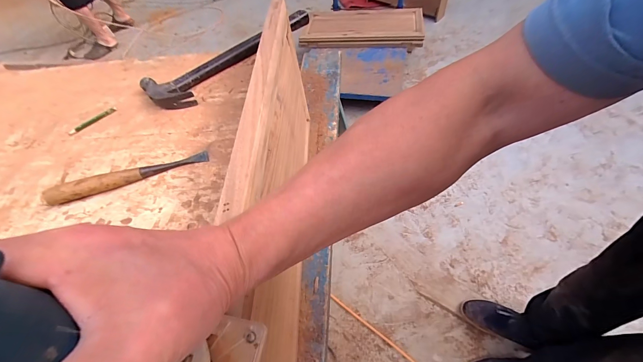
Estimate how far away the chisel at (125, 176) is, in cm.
44.6
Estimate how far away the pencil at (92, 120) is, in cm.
55.2
